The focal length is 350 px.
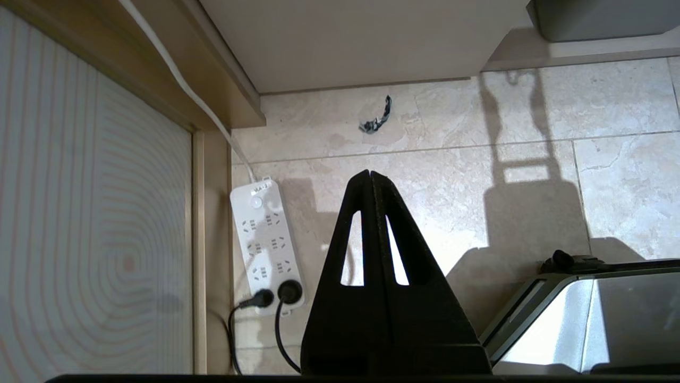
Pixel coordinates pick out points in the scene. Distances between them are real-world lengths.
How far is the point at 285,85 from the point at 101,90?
301 millimetres

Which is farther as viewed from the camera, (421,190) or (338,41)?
(421,190)

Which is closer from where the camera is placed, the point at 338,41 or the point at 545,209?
the point at 338,41

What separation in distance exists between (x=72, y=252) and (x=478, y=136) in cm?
58.6

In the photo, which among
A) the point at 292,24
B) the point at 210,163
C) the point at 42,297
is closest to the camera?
the point at 42,297

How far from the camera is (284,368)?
573 millimetres

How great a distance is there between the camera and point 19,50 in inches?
9.99

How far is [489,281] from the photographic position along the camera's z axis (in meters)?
0.58

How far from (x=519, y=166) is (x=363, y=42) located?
1.120ft

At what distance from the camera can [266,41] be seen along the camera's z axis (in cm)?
46.2

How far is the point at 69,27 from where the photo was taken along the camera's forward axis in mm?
285

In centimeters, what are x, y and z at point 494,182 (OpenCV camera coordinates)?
(26.7, -2.4, 59.7)

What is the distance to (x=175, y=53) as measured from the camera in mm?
390

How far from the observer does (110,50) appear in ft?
1.08

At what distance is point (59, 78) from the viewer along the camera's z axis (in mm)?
285

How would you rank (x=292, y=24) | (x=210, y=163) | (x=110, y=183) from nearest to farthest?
(x=110, y=183) < (x=292, y=24) < (x=210, y=163)

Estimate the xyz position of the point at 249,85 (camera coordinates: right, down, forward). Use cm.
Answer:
(-14.4, -17.6, 55.7)

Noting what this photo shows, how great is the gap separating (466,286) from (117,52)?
1.872 feet

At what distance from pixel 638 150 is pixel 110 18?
2.561 feet

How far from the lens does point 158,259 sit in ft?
1.32

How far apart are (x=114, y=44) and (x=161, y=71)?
7.6cm

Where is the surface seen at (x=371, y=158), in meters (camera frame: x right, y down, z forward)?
(0.055, -0.066, 0.611)

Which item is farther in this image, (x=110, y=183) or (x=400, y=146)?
(x=400, y=146)
